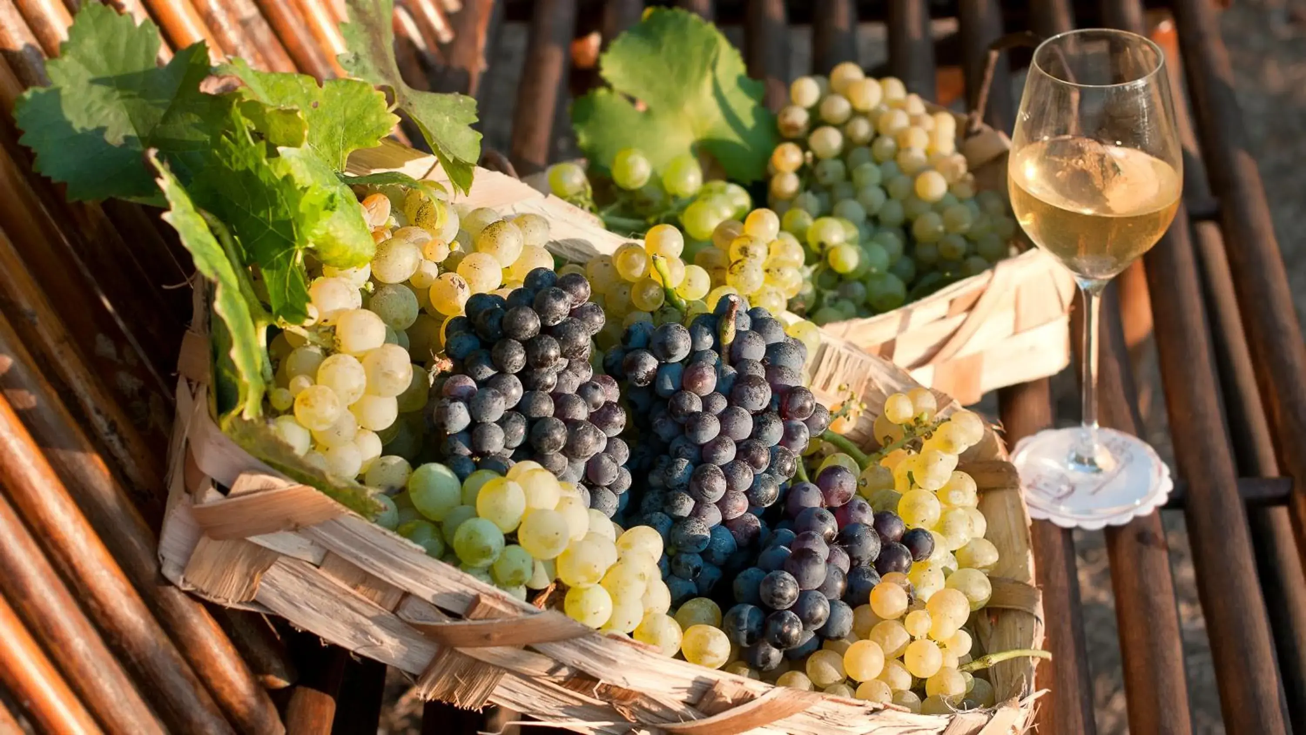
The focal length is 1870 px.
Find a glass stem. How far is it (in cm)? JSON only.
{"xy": [1089, 376], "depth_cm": 81.3}
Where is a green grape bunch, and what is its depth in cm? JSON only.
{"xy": [879, 196], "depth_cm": 90.2}
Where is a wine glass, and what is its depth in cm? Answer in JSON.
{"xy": [1093, 233], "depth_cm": 75.3}
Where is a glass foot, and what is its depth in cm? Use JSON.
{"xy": [1089, 478], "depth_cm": 81.3}
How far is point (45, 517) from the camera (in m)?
0.63
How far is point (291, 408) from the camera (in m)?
0.62
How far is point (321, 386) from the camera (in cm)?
61.3
